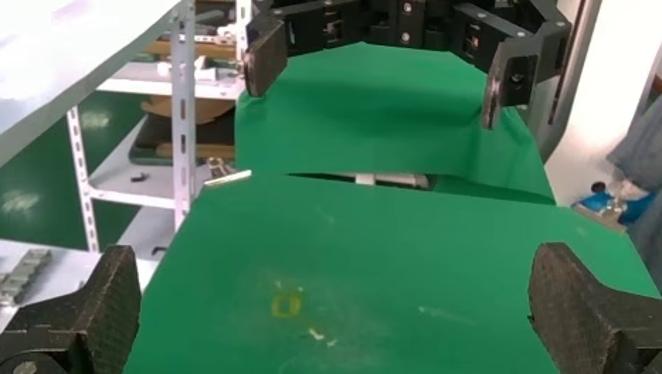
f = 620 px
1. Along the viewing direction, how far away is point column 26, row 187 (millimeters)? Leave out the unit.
2207
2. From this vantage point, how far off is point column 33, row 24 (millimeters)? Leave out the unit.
554
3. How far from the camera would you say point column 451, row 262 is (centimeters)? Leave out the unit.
76.9
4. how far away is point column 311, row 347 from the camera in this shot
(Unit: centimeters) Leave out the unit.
62.4
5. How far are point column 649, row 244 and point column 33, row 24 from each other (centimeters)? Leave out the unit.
173.4
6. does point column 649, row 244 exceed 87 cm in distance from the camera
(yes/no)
yes
